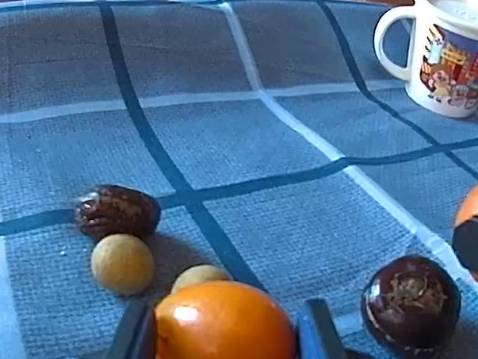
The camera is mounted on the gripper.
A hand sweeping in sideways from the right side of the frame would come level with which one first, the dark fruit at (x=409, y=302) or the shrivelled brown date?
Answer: The dark fruit.
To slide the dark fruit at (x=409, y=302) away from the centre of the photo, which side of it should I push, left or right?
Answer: Left.
